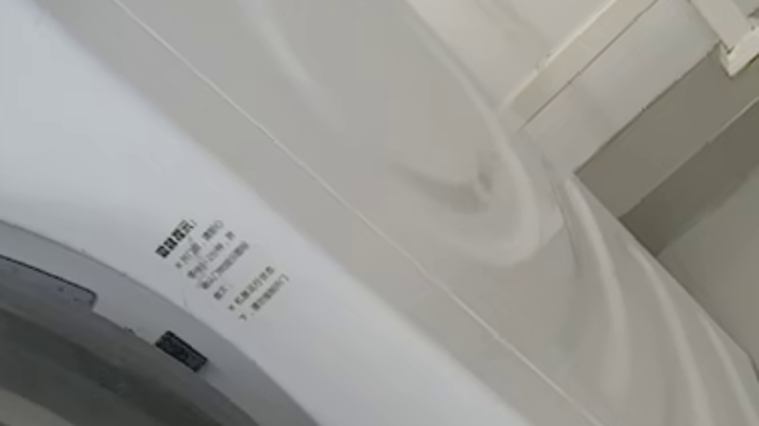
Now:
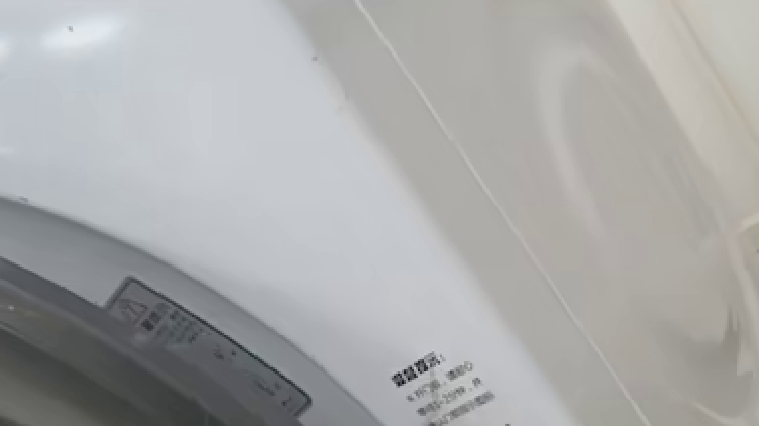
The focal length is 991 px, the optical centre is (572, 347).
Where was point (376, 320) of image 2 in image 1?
[127, 204]
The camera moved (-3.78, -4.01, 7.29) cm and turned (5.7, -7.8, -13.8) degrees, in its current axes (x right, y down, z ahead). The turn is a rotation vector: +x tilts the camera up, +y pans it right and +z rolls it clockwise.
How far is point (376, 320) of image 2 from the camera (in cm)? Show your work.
Match in image 1: (127, 204)
Lens distortion: small
With the camera's turn undone = (127, 204) rotated by (-5.7, 7.8, 13.8) degrees = (316, 227)
Parallax in y = 227 - 320 = -93 px
Pixels from centre = 227 - 347 = -120 px
Depth = (focal length × move down - pixels from centre × move ahead) / parallax = (991 × (-4.01) - (-120) × 7.29) / (-93) = (-3973.91 - (-874.8)) / (-93) = -3099.11 / (-93) = 33.3 cm
